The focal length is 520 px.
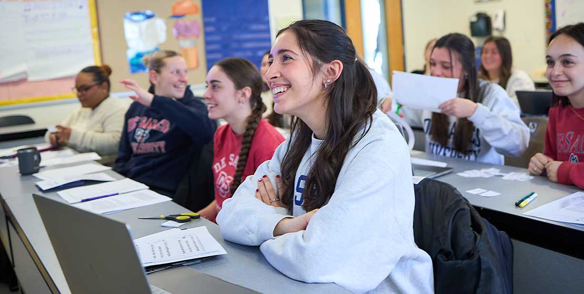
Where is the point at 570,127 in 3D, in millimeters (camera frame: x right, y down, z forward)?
(1090, -77, 2051)

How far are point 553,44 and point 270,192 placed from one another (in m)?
1.33

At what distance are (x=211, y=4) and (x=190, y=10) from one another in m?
0.27

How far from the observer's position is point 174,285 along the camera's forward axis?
1.08m

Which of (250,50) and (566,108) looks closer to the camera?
(566,108)

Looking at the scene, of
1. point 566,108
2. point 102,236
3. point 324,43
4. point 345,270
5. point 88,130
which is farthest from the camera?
point 88,130

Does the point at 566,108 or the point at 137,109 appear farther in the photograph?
the point at 137,109

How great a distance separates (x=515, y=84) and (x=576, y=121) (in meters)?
2.54

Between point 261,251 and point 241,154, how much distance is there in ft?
2.85

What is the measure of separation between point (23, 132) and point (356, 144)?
12.2 feet

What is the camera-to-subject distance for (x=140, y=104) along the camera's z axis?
297cm

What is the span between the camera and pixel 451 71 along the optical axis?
258 cm

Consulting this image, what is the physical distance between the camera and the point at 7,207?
2.09 m

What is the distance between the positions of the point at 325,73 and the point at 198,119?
1.46 m

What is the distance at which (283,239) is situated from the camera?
3.79ft

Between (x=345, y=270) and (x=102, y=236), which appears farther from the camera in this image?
(x=345, y=270)

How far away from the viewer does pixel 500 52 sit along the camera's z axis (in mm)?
4547

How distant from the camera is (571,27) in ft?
6.53

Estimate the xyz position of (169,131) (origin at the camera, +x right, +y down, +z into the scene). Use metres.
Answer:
(-0.65, -0.08, 2.76)

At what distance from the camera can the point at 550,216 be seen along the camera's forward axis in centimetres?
155

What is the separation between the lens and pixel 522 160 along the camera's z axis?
102 inches

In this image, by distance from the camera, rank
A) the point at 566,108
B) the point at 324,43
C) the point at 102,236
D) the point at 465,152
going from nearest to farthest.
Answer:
the point at 102,236 < the point at 324,43 < the point at 566,108 < the point at 465,152

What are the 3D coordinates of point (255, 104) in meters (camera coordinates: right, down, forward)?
(-0.16, -0.18, 2.23)
